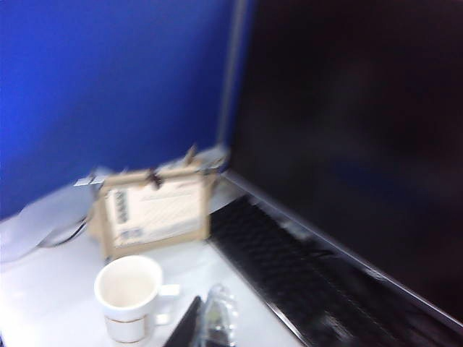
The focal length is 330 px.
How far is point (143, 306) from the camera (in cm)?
41.8
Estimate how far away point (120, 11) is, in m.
0.57
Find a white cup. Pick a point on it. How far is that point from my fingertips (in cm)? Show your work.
Where the fingertips would meet: pixel (204, 300), depth ≈ 9.6 cm
White cup: pixel (130, 295), depth ≈ 47.4 cm
Forward = object depth - fingertip depth = 47.4 - 9.6 = 37.8 cm
Right of the fingertips ≈ -14.2 cm
Down from the fingertips ≈ 13.9 cm
Distance = √(forward² + right² + down²) = √(37.8² + (-14.2)² + 13.9²) = 42.7 cm
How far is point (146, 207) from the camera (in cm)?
59.4
